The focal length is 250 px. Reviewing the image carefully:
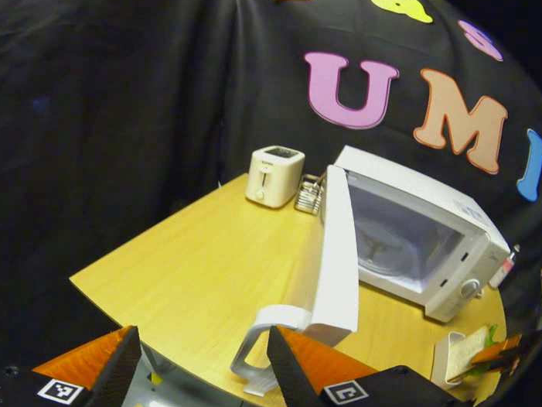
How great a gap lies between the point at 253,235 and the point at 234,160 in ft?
1.590

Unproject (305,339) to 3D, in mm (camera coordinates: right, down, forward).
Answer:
(24, 83, 118)

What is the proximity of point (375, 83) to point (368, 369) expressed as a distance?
34.28 inches

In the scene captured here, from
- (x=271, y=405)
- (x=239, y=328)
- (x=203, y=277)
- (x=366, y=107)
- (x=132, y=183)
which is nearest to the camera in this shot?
(x=271, y=405)

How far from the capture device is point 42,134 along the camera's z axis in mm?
311

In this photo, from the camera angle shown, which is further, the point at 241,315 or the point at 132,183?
the point at 132,183

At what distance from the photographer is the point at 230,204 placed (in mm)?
713

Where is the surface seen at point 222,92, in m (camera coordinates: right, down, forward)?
(-0.158, -0.489, 0.856)

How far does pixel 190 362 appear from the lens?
10.39 inches

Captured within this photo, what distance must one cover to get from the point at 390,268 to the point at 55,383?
0.602 meters

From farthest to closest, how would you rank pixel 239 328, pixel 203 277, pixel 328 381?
pixel 203 277
pixel 239 328
pixel 328 381

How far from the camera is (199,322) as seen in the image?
1.095ft

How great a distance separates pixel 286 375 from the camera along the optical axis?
0.309ft

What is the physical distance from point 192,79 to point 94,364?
902mm

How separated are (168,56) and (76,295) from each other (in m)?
0.834

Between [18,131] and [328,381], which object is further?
[18,131]

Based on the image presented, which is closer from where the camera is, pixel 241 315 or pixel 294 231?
pixel 241 315

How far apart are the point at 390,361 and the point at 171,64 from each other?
966 mm

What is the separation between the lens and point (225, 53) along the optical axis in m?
0.770

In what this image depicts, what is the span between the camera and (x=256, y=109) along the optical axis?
35.12 inches

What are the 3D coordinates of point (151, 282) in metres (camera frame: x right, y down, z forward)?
(-0.208, 0.158, 0.379)

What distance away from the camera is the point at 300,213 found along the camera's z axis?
2.484ft

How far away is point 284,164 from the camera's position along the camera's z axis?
2.238 ft
